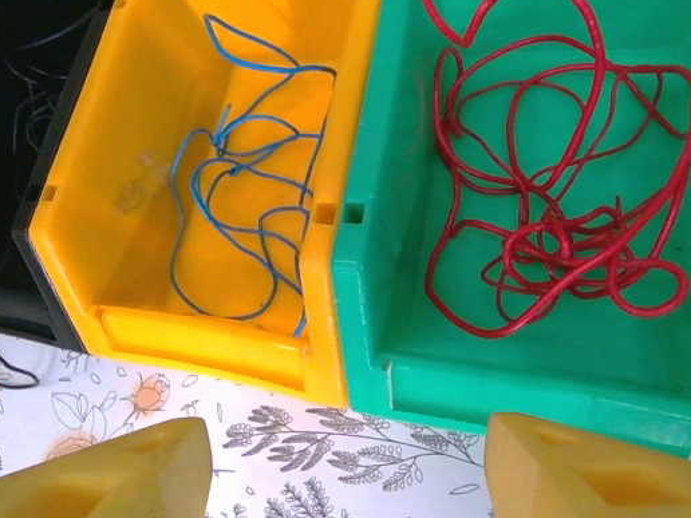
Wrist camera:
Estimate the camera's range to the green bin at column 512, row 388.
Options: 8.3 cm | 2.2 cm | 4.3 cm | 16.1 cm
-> 16.1 cm
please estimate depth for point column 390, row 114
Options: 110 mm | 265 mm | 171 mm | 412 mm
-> 171 mm
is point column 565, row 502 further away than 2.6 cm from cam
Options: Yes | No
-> Yes
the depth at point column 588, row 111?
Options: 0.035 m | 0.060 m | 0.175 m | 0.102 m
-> 0.175 m
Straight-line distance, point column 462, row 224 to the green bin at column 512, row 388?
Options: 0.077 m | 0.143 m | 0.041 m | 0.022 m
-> 0.077 m
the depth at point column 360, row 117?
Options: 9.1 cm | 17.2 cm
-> 17.2 cm
